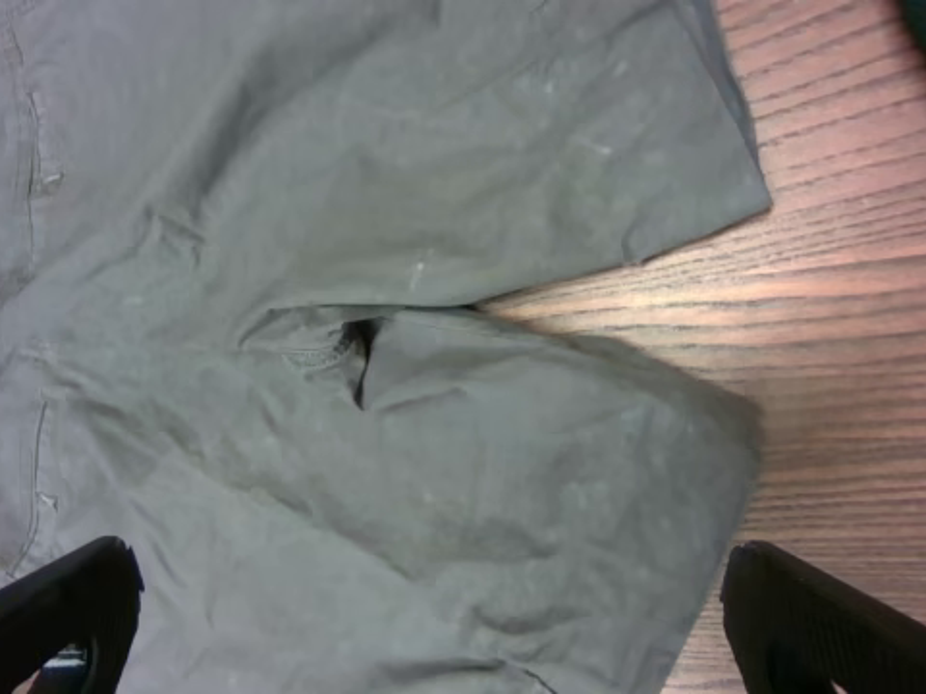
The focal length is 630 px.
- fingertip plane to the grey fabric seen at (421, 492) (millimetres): 186
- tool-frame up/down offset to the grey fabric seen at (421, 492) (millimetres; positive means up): -129
